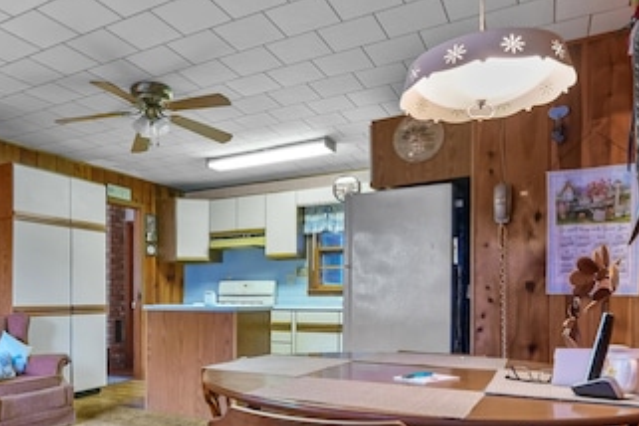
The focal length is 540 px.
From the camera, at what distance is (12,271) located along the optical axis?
425 cm

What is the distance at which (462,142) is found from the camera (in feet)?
12.0

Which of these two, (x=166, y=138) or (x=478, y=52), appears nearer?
(x=478, y=52)

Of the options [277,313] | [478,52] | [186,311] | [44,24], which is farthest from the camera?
[277,313]

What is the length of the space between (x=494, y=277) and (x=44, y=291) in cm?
371

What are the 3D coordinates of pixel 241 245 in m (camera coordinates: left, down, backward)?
(0.96, 0.41, -6.43)

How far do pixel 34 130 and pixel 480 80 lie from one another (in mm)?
3937

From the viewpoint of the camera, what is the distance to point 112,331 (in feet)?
21.0

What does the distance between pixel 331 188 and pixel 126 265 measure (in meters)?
2.69

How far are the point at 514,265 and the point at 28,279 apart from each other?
12.6 feet

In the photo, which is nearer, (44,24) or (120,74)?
(44,24)

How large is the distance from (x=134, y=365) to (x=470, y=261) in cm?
448

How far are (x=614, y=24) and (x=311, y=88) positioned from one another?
1.75m

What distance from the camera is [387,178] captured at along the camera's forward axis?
3867 millimetres

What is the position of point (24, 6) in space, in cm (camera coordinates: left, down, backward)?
(151, -104, -269)

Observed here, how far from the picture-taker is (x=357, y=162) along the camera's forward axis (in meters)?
6.03

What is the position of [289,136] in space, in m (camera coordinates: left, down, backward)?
(0.31, -0.68, -5.10)

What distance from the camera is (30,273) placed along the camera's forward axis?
4399 millimetres

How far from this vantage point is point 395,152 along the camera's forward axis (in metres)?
3.88

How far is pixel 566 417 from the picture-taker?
3.85 ft

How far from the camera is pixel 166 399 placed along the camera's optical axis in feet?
13.8

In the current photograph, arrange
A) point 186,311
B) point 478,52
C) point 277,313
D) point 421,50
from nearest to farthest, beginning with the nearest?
point 478,52 < point 421,50 < point 186,311 < point 277,313

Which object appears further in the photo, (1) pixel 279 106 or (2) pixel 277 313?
(2) pixel 277 313
